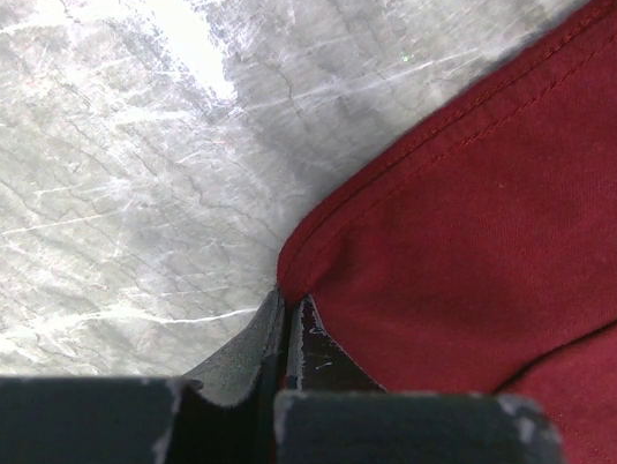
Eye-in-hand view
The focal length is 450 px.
* **relative depth point (405, 361) wrt point (15, 68):** 43 millimeters
* **farther from camera (point (398, 329) vs point (444, 95)):** Point (398, 329)
* **camera-to-maroon t-shirt at pixel (497, 223) distance:** 132 millimeters
